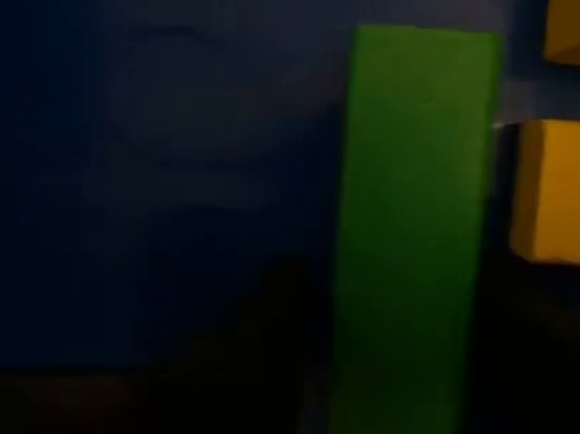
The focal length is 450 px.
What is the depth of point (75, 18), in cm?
10.3
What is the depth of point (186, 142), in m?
0.104
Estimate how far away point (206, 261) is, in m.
0.107
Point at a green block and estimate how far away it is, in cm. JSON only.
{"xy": [423, 90], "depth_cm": 8.2}
